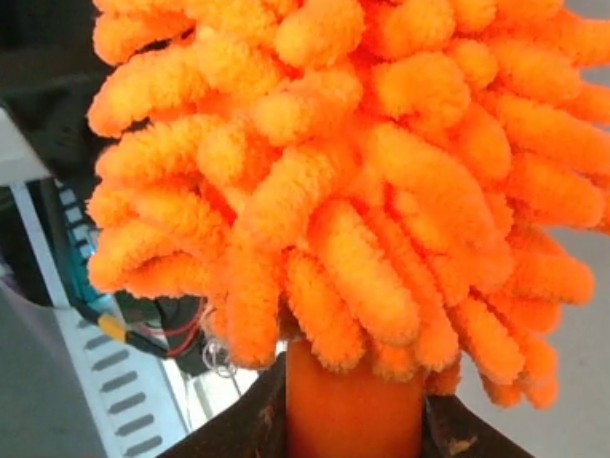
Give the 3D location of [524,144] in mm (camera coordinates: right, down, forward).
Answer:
(33, -13, 95)

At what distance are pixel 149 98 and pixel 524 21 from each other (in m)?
0.056

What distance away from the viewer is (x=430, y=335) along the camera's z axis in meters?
0.088

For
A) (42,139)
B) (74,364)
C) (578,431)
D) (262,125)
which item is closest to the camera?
(262,125)

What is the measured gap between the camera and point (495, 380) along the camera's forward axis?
97 mm

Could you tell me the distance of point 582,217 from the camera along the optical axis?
3.75 inches

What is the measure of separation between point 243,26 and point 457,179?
0.035 metres

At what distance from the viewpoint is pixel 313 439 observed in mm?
99

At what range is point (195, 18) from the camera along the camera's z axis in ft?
0.292

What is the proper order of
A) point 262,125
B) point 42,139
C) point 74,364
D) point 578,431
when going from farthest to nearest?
point 74,364
point 578,431
point 42,139
point 262,125

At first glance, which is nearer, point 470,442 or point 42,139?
point 470,442

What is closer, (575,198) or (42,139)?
(575,198)

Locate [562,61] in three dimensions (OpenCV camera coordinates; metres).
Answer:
(0.039, -0.025, 0.095)

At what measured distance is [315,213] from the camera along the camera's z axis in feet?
0.288

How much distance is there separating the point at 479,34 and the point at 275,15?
0.031 metres

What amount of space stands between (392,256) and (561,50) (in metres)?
0.045

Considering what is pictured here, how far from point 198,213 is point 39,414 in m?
0.259

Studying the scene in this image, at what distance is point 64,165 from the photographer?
21.3 cm

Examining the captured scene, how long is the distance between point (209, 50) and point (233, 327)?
37 mm

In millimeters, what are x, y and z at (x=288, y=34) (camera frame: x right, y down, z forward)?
(-2, -25, 84)

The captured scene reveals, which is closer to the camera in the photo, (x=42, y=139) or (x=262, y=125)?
(x=262, y=125)

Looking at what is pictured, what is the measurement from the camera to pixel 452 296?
0.092 m

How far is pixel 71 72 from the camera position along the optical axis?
0.577 ft
